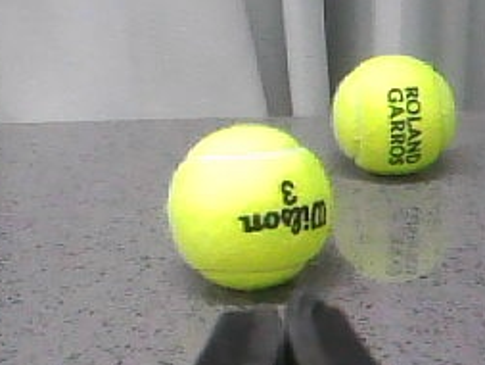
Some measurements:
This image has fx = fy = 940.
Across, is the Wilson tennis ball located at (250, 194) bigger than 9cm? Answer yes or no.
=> no
